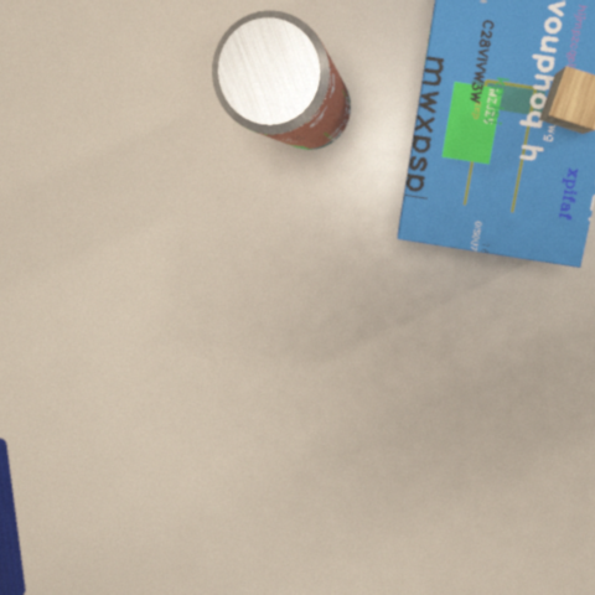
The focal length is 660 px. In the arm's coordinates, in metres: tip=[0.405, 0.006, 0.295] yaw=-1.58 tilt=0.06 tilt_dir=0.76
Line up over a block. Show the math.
Block: at (575, 101)
Where the gripper would land: (395, 257)
Error right in the image: about 0.086 m
Error up in the image: about 0.087 m
Image right, in the arm's axes = (cos(yaw), sin(yaw)) = (cos(-1.58), sin(-1.58)) = (-0.009, -1.000)
Image up, in the arm's axes = (-sin(yaw), cos(yaw)) = (1.000, -0.009)
Move = error right * image right + error up * image up = 0.086 * (-0.009, -1.000) + 0.087 * (1.000, -0.009) = (0.086, -0.087) m
New position = tip + move = (0.405, 0.006) + (0.086, -0.087) = (0.491, -0.081) m
Distance to move = sqrt(0.086^2 + (-0.087)^2) = 0.122 m
Already lined up (within 0.02 m)? 0.122 >= 0.02, so no
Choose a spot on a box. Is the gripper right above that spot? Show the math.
Box: at (498, 133)
Where the gripper would land: (395, 257)
Error right in the image: about 0.054 m
Error up in the image: about 0.074 m
Image right, in the arm's axes = (cos(yaw), sin(yaw)) = (cos(-1.58), sin(-1.58)) = (-0.009, -1.000)
Image up, in the arm's axes = (-sin(yaw), cos(yaw)) = (1.000, -0.009)
Move = error right * image right + error up * image up = 0.054 * (-0.009, -1.000) + 0.074 * (1.000, -0.009) = (0.074, -0.055) m
New position = tip + move = (0.405, 0.006) + (0.074, -0.055) = (0.479, -0.049) m
Distance to move = sqrt(0.074^2 + (-0.055)^2) = 0.092 m
Lined up (within 0.02 m)? 0.092 >= 0.02, so no
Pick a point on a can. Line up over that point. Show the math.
Can: at (280, 81)
Where the gripper would land: (395, 257)
Error right in the image: about -0.049 m
Error up in the image: about 0.093 m
Image right, in the arm's axes = (cos(yaw), sin(yaw)) = (cos(-1.58), sin(-1.58)) = (-0.009, -1.000)
Image up, in the arm's axes = (-sin(yaw), cos(yaw)) = (1.000, -0.009)
Move = error right * image right + error up * image up = -0.049 * (-0.009, -1.000) + 0.093 * (1.000, -0.009) = (0.093, 0.048) m
New position = tip + move = (0.405, 0.006) + (0.093, 0.048) = (0.498, 0.054) m
Distance to move = sqrt(0.093^2 + 0.048^2) = 0.105 m
Already lined up (within 0.02 m)? 0.105 >= 0.02, so no
